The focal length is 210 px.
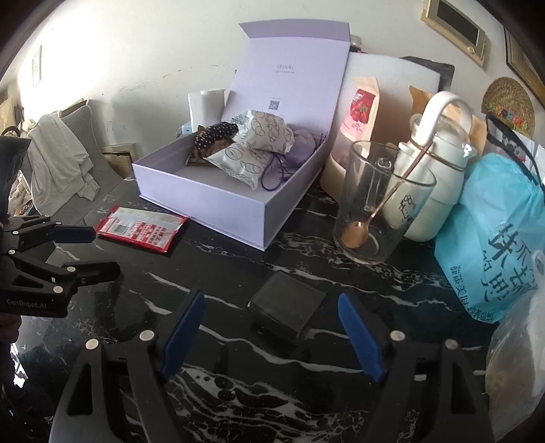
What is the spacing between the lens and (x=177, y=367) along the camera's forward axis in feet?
0.221

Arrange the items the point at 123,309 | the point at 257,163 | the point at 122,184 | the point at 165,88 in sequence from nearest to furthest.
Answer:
the point at 123,309
the point at 257,163
the point at 122,184
the point at 165,88

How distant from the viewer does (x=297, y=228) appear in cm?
25.0

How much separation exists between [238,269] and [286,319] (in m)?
0.086

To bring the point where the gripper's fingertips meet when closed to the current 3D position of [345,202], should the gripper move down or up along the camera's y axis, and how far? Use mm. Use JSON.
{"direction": "up", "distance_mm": 69}

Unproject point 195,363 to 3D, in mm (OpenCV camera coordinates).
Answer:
(-59, 100, 135)

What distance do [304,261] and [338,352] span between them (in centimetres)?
9.9

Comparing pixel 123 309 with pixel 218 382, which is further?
pixel 123 309

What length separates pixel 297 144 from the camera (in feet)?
1.037

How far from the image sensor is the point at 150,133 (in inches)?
27.48

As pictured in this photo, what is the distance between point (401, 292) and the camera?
18.8 cm

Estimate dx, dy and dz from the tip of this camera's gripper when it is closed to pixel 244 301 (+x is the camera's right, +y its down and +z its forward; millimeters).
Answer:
(-25, 22, 50)

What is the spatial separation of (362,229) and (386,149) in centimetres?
10.1

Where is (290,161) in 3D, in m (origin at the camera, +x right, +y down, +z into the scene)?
(0.032, -0.123, 0.328)

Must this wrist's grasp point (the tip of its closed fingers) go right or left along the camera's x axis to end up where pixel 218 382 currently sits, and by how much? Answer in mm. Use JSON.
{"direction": "left", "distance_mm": 41}

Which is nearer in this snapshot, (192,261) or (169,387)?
(169,387)

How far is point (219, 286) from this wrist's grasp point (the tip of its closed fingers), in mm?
78

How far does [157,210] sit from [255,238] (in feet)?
0.516

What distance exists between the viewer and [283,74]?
1.035ft

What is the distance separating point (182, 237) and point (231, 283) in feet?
0.289

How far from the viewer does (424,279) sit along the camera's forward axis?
19.9 cm

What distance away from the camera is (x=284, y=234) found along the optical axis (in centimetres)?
24.1

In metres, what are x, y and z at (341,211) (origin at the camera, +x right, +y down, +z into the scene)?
(0.072, -0.025, 0.205)

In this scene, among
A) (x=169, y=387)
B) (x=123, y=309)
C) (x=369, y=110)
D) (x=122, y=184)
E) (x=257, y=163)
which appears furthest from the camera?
(x=122, y=184)

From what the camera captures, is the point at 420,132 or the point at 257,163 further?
the point at 257,163

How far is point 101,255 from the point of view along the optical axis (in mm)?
200

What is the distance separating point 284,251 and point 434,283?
0.192 metres
